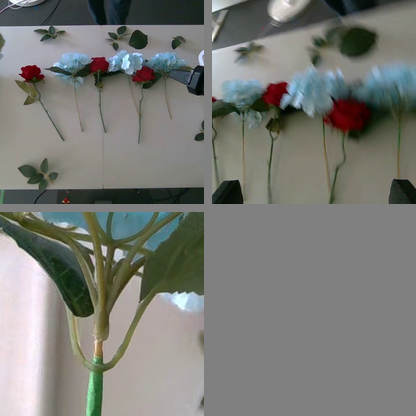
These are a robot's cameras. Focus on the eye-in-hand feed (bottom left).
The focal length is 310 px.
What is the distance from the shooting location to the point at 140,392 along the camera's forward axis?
32.4 cm

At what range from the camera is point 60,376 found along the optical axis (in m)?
0.332

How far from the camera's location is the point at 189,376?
31.7 cm

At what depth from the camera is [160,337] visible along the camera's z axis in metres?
0.317

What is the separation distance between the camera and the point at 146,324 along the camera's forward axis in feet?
1.041

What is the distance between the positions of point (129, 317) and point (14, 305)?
0.397 ft

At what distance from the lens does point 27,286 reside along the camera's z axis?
315 millimetres

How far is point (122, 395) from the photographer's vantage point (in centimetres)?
32.6

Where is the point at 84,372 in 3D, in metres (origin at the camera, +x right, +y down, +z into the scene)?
(-0.019, 0.063, 0.328)

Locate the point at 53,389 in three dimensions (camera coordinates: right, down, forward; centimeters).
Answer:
(-5.0, 7.7, 31.4)

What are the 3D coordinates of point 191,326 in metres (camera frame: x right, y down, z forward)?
(0.091, 0.012, 0.313)

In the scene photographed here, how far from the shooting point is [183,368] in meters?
0.317

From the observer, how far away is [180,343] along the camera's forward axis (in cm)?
31.6

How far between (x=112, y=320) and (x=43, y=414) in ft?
0.383
